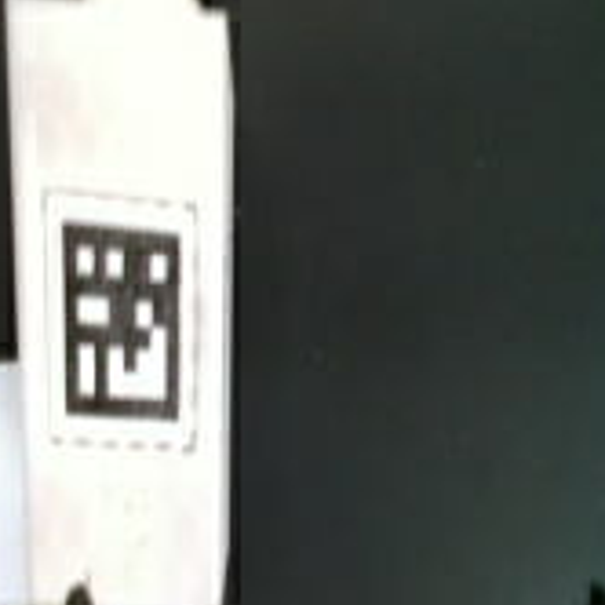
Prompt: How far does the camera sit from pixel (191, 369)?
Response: 104 mm

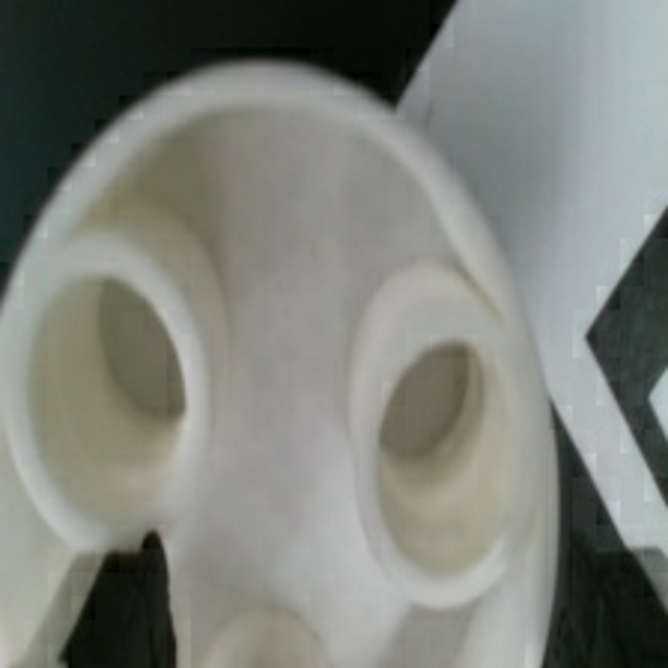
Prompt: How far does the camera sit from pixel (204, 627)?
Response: 114 mm

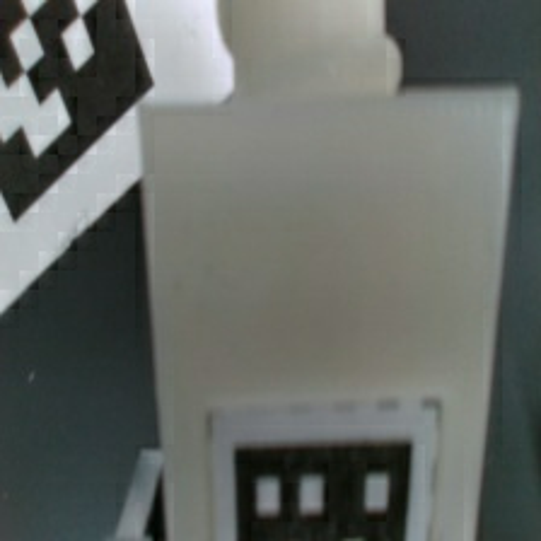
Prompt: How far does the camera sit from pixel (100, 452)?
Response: 134 mm

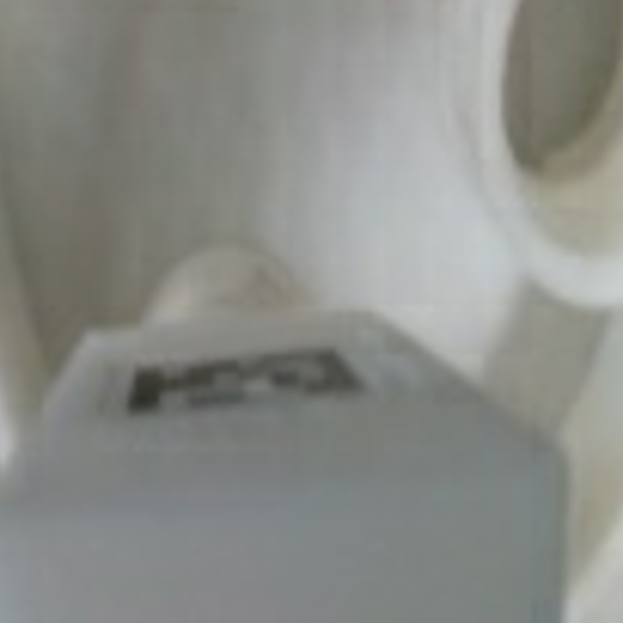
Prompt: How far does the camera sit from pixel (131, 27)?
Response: 134 mm

